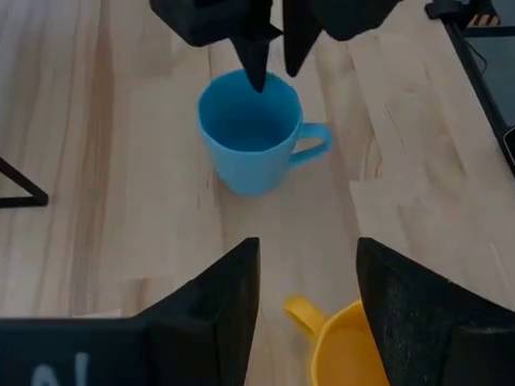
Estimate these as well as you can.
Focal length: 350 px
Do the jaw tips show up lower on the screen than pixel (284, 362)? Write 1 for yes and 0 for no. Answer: 0.
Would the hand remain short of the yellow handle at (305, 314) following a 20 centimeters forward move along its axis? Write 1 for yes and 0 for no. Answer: 0
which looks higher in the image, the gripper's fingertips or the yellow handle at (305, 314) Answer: In the image, the gripper's fingertips appear higher than the yellow handle at (305, 314).
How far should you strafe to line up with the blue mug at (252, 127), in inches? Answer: 1.7 inches to the left.
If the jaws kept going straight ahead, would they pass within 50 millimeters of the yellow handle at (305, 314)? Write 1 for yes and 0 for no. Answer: 0
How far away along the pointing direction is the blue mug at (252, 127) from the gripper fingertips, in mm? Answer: 268 millimeters in the pointing direction.
